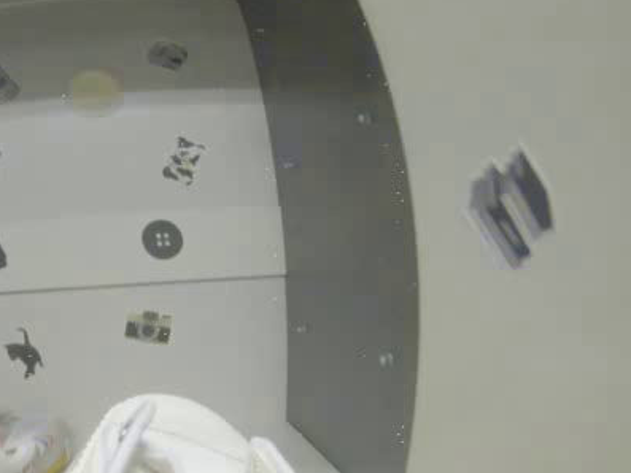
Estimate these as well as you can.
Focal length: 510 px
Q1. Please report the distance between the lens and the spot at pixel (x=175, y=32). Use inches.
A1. 19.3 in

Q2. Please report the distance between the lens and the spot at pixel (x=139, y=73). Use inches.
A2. 18.5 in

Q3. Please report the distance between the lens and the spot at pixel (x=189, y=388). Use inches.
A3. 17.6 in

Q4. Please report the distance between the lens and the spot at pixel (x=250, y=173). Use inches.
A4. 19.4 in

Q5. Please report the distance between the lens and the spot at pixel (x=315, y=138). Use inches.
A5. 15.6 in

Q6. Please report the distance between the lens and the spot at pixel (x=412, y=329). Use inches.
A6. 10.8 in

